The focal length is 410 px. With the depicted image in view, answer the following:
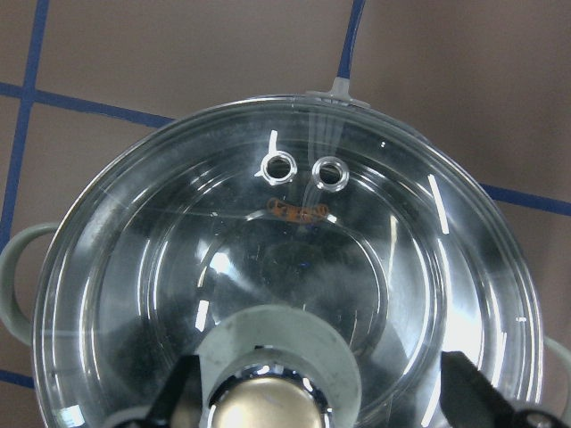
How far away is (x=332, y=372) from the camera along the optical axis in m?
0.16

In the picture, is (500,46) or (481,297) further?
(500,46)

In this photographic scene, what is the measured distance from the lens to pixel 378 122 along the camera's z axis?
0.615 feet

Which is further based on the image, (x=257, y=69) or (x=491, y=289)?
(x=257, y=69)

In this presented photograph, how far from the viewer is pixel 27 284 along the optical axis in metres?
0.34

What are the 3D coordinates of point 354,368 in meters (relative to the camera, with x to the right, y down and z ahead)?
(0.026, 0.061, 0.163)

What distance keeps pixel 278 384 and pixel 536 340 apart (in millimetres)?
130

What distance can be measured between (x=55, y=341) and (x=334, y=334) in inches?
5.36

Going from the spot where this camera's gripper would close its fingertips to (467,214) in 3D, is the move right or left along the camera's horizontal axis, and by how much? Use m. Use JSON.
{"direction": "right", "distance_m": 0.071}

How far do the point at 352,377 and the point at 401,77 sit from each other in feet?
0.77

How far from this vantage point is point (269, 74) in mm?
321

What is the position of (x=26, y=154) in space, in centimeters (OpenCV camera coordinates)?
(-21.2, -4.8, 33.6)

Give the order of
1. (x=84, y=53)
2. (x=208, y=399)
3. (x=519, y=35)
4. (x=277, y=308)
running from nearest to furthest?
(x=208, y=399)
(x=277, y=308)
(x=519, y=35)
(x=84, y=53)

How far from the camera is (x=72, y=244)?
0.643 feet

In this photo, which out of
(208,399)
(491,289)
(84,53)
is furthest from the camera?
(84,53)

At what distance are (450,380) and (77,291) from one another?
0.17m

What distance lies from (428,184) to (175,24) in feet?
0.79

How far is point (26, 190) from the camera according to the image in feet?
1.11

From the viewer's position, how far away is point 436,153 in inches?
7.31

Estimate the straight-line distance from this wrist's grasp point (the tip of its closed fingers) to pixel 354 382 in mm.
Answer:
17

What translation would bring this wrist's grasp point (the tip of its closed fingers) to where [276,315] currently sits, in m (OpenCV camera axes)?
(-0.016, -0.018, 0.001)

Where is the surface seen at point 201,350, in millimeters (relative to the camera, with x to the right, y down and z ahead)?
(-34, 53, 162)

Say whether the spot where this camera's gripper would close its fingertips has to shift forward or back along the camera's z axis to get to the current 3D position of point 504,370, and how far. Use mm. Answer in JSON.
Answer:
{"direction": "forward", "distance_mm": 36}

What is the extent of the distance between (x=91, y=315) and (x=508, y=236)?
202 mm

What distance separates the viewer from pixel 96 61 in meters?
0.33

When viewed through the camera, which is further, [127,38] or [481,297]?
[127,38]

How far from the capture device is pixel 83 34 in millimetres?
328
